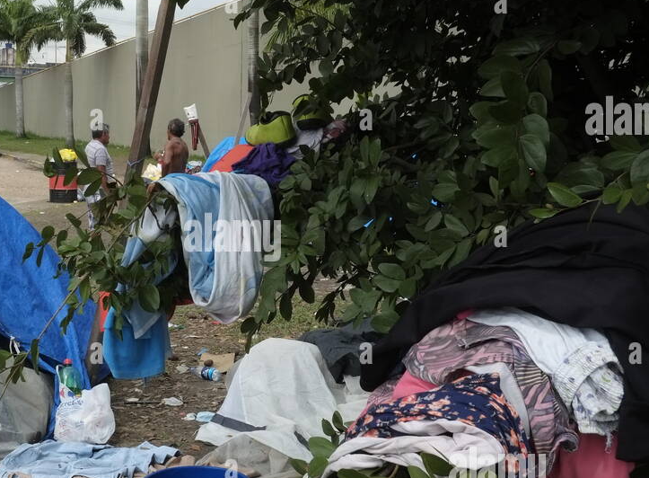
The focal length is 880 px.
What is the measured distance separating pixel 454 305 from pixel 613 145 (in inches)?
19.6

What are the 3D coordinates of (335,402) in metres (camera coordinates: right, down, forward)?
(0.06, 1.00, 5.41)

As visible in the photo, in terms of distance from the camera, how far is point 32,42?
115 feet

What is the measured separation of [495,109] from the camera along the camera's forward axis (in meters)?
1.98

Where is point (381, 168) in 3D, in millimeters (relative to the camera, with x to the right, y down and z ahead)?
(166, -209, 2685)

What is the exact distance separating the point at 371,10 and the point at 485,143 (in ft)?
4.14

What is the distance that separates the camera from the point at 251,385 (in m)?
5.38

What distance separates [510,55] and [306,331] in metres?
5.34

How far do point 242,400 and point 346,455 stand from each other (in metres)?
3.68

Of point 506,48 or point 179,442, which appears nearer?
point 506,48

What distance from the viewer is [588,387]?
190 centimetres

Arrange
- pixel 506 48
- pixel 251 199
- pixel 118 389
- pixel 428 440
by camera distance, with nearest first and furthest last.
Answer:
pixel 428 440 → pixel 506 48 → pixel 251 199 → pixel 118 389

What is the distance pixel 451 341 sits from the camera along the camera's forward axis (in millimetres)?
2084

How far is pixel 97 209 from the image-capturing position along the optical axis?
8.85 ft

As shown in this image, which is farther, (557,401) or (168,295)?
(168,295)

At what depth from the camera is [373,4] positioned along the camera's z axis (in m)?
3.05

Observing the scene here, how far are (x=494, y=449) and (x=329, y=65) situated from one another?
1805 millimetres

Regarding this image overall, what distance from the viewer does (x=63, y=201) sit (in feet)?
45.2

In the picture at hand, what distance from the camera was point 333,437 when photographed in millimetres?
2051

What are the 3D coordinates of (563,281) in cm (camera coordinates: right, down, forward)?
(51, 9, 197)

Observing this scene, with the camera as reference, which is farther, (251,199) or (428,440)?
(251,199)

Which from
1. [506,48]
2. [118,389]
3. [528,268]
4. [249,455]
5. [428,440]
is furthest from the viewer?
[118,389]

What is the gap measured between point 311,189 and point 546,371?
1.12 meters
